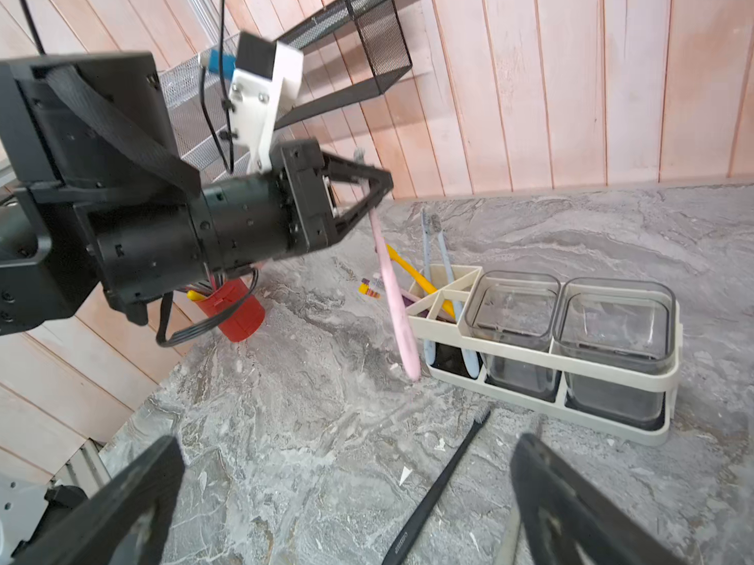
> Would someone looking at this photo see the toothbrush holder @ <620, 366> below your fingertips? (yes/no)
no
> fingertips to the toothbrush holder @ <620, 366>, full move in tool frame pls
right by 212 mm / down by 101 mm / forward by 146 mm
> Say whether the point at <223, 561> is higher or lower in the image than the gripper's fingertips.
lower
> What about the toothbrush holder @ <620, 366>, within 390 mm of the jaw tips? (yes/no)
yes
